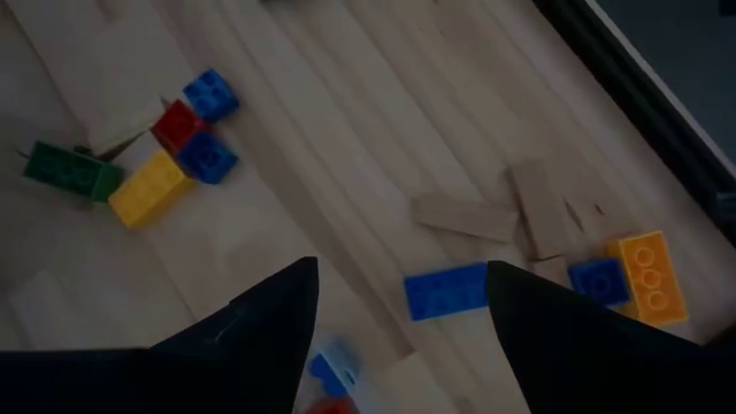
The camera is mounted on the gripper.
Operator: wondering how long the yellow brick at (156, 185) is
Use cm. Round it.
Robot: 6
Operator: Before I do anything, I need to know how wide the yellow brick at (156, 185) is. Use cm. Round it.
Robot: 4
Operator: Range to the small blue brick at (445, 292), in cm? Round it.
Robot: 28
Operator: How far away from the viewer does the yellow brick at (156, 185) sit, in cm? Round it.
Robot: 30
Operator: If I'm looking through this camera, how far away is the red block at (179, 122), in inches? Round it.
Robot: 12
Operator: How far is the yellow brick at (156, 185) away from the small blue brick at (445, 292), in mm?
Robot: 247
